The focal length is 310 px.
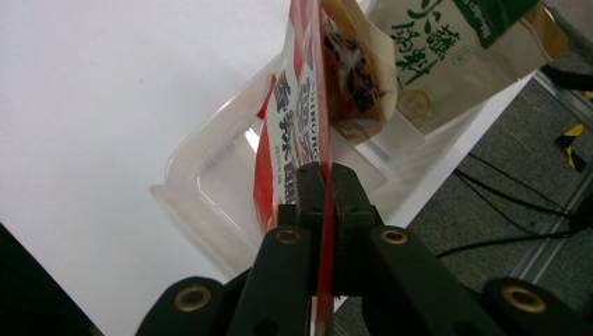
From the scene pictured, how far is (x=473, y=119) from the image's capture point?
0.213m

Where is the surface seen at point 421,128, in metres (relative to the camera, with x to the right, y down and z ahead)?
(0.106, -0.033, 0.255)

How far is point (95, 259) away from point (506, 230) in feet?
3.851

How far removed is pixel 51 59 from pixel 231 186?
0.207 meters

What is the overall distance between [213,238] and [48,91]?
0.664ft

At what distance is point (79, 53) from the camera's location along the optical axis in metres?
0.285

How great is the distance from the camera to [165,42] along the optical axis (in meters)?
0.298

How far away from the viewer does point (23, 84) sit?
0.274 m

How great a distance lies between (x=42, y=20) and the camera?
11.33 inches

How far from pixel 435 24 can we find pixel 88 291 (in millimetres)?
339

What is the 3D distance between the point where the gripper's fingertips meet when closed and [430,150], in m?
0.154

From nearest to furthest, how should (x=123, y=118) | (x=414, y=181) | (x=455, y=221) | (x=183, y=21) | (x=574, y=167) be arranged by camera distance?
(x=414, y=181), (x=123, y=118), (x=183, y=21), (x=455, y=221), (x=574, y=167)

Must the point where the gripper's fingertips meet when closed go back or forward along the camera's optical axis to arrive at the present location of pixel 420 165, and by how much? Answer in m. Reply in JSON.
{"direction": "forward", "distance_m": 0.121}

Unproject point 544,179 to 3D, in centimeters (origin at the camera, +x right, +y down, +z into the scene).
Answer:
(87.7, 4.4, 106.2)

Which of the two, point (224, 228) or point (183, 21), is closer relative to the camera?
point (224, 228)

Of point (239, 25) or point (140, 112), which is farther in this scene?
point (239, 25)

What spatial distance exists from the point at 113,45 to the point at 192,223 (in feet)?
0.620

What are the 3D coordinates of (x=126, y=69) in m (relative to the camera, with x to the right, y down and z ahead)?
(-0.162, -0.094, 0.289)

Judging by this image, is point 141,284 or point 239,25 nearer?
point 141,284

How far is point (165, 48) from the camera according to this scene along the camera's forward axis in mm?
297

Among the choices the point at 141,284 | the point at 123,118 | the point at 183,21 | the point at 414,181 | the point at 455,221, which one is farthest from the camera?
the point at 455,221

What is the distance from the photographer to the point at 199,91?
11.52 inches

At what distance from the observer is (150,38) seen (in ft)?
0.977

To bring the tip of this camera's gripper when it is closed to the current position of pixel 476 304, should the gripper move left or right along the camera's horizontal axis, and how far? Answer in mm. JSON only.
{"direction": "right", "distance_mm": 22}

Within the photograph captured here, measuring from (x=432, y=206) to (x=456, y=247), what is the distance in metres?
0.150

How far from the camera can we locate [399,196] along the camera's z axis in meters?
0.239

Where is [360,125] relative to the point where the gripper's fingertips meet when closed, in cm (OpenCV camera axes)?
(3.5, -3.5, 9.3)
